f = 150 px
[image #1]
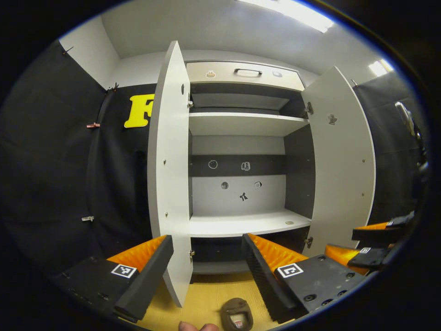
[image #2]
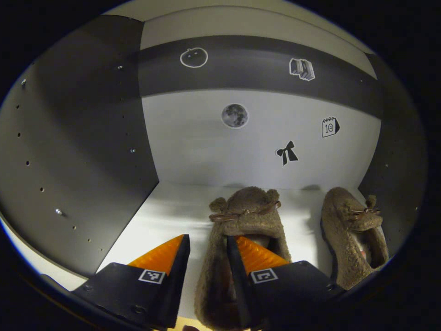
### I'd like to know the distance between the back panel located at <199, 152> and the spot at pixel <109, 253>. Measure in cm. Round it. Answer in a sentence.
A string stretched from the back panel located at <199, 152> to the spot at pixel <109, 253> would measure 24 cm.

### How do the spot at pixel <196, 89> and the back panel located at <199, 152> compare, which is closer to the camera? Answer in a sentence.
Between the spot at pixel <196, 89> and the back panel located at <199, 152>, the one closer to the camera is the spot at pixel <196, 89>.

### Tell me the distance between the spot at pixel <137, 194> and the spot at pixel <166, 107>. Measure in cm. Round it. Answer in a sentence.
Between the spot at pixel <137, 194> and the spot at pixel <166, 107>, the distance is 18 cm.

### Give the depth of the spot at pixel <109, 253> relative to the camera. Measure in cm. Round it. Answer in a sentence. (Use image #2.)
Looking through the camera, the spot at pixel <109, 253> is about 13 cm away.

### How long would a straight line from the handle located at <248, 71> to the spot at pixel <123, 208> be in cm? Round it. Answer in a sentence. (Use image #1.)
Measured point to point, the handle located at <248, 71> and the spot at pixel <123, 208> are 114 cm apart.

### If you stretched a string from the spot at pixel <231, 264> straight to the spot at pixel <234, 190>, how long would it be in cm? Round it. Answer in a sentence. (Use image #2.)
In the real scene, the spot at pixel <231, 264> and the spot at pixel <234, 190> are separated by 19 cm, point to point.

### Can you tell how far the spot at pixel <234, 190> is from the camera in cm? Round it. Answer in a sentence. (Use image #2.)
The distance from the camera to the spot at pixel <234, 190> is 28 cm.

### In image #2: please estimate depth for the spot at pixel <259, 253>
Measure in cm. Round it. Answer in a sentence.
The distance from the camera to the spot at pixel <259, 253> is 9 cm.

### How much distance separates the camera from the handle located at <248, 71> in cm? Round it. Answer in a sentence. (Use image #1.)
Along the camera's viewing axis, the handle located at <248, 71> is 50 cm out.

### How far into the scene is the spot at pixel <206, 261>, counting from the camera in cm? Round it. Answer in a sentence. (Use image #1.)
From the lens, the spot at pixel <206, 261> is about 50 cm away.

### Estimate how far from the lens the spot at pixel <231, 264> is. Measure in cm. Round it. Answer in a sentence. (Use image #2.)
Looking through the camera, the spot at pixel <231, 264> is about 8 cm away.

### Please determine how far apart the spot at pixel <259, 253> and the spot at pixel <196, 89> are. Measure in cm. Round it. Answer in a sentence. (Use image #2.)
The real-world distance between the spot at pixel <259, 253> and the spot at pixel <196, 89> is approximately 23 cm.

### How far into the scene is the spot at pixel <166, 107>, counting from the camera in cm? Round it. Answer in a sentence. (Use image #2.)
The spot at pixel <166, 107> appears at a camera distance of 20 cm.

